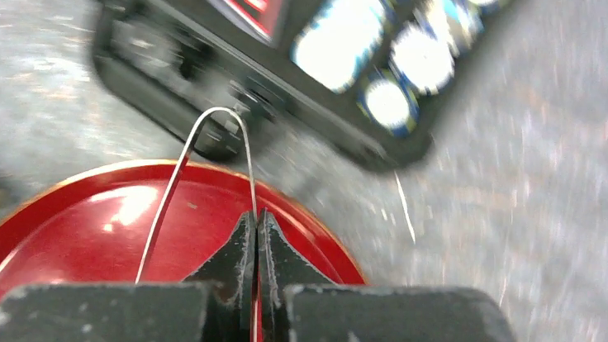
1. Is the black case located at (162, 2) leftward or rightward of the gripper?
Left.
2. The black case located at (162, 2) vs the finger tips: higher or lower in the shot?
Higher.
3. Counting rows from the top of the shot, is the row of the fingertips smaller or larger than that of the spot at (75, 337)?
Smaller.
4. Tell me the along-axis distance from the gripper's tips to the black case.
About 0.148m.
